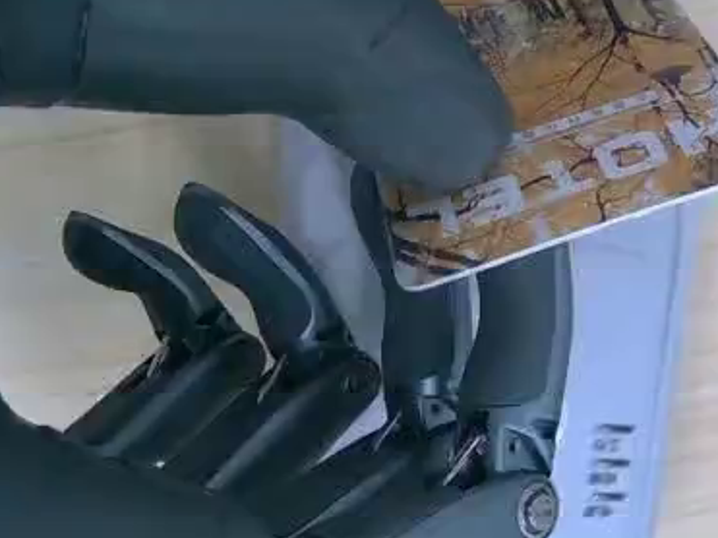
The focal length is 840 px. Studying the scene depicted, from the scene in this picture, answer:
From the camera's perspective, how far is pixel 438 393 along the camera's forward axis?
5.05 inches

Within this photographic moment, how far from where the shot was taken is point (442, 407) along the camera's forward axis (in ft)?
0.418

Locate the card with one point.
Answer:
(598, 101)

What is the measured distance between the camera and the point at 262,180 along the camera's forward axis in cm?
19.7

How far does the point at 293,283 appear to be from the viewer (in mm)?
157

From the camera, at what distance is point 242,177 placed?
7.79 inches

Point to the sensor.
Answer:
(620, 448)

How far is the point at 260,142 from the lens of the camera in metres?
0.196
